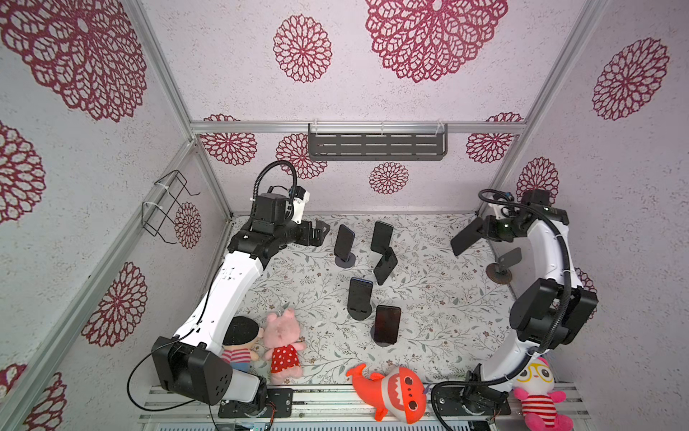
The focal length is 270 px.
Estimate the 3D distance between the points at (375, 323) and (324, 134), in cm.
66.0
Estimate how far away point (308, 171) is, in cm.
112.0
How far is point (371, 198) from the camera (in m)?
1.237
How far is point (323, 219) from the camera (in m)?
1.224
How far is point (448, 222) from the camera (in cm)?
120.7
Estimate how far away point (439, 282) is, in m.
1.013
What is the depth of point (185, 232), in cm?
95.6
